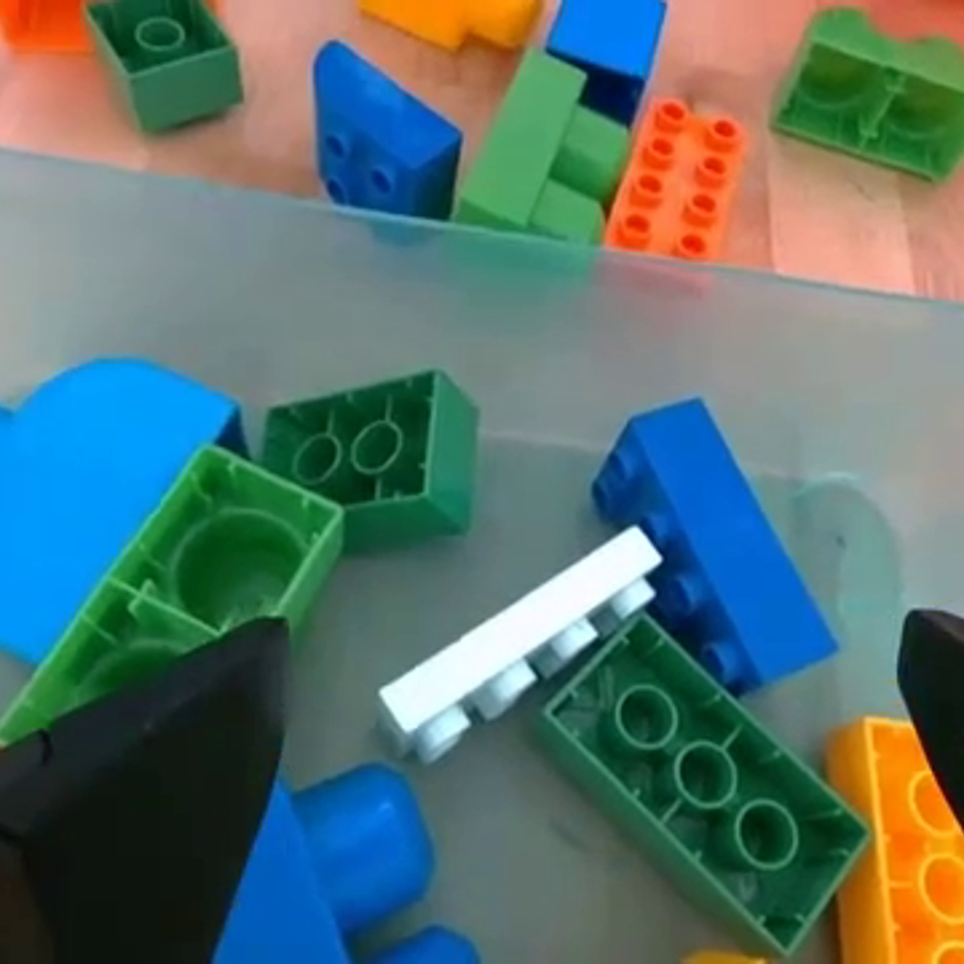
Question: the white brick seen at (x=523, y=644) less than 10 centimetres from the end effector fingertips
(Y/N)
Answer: Y

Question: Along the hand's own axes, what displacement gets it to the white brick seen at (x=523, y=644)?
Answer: left 0.8 centimetres; down 3.2 centimetres; forward 5.5 centimetres

